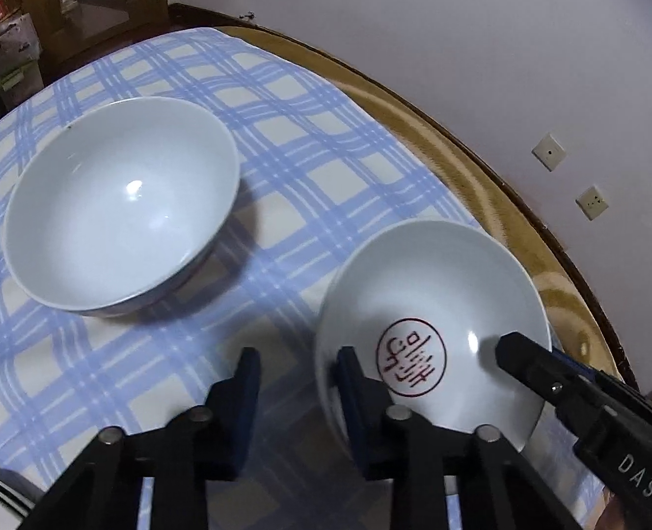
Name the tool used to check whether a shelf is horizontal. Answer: A spirit level
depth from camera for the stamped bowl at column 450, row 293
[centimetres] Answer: 14.8 cm
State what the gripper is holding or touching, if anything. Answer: The bowl with the marking, apparently
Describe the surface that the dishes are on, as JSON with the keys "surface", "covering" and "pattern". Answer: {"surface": "table", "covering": "cloth", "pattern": "blue and white checks"}
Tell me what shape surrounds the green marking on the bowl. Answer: The marking is red, not green, and a circle surrounds it.
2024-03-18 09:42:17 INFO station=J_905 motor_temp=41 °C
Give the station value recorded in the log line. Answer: J_905
